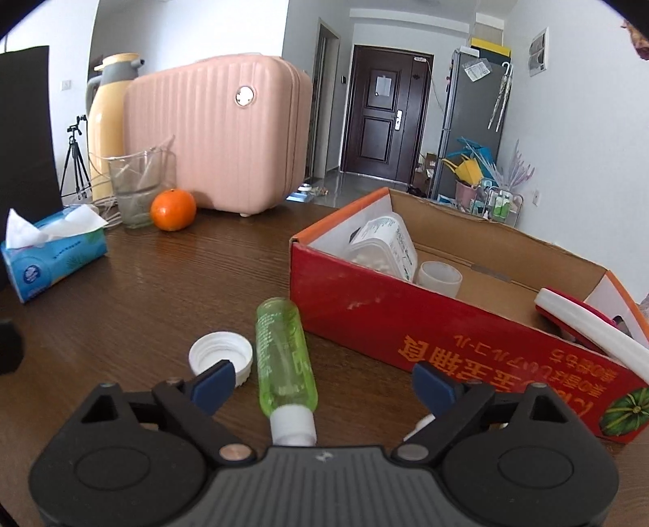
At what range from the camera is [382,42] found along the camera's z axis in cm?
317.6

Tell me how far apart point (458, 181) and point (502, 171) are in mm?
408

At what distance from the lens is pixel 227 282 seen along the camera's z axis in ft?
0.903

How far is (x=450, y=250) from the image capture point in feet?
1.188

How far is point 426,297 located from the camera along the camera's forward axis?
16.4 centimetres

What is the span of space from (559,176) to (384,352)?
1546 mm

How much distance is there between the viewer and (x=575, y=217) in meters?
0.917

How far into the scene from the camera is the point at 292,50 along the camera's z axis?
6.817ft

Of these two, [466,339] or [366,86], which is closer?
[466,339]

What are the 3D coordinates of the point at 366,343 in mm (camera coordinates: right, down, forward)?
(28, 35, 205)

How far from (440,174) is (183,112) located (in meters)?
2.715

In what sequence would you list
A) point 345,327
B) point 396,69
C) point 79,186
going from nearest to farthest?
1. point 345,327
2. point 79,186
3. point 396,69

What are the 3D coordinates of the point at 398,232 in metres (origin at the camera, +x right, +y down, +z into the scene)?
(0.064, -0.053, 0.257)

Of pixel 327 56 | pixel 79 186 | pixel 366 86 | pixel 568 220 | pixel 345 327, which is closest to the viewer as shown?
pixel 345 327

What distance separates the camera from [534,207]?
1.356 meters

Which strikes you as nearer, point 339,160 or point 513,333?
point 513,333

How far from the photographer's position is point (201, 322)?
0.224 metres

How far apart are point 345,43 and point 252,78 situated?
4.264 m

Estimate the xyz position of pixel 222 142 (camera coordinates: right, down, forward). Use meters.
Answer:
(-0.137, -0.201, 0.349)

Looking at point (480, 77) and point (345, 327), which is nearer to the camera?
point (345, 327)

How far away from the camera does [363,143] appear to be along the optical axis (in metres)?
4.135

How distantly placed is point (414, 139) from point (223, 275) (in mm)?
4435

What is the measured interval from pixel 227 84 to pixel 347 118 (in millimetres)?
4405
